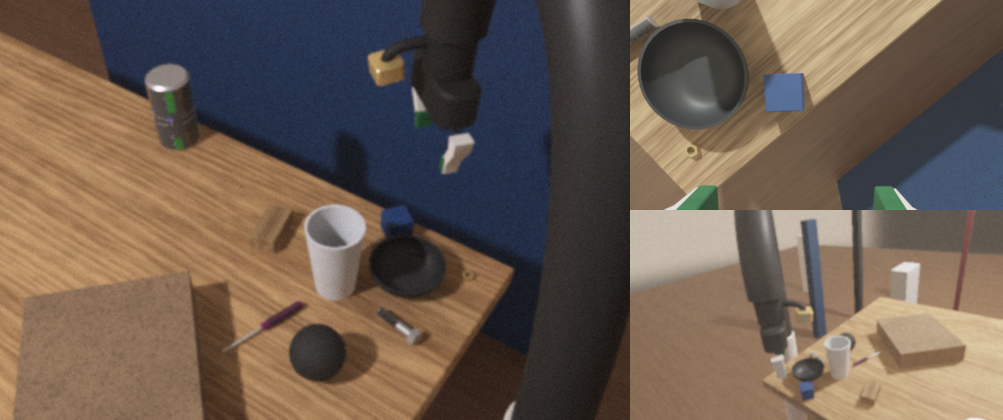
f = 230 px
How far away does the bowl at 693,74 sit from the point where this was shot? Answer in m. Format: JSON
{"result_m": 0.240}

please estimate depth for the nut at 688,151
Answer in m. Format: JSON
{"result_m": 0.251}

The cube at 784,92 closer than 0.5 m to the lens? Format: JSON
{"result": true}

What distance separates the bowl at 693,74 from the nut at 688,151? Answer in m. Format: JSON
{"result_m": 0.082}

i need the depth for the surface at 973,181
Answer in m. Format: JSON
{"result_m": 0.487}

